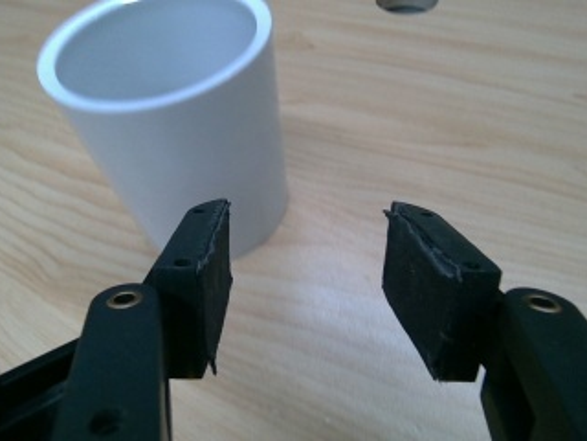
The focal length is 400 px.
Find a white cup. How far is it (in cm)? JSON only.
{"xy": [156, 67], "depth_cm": 18.3}
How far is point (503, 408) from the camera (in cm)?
6.7
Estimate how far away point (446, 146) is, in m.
0.224
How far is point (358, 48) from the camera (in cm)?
28.9
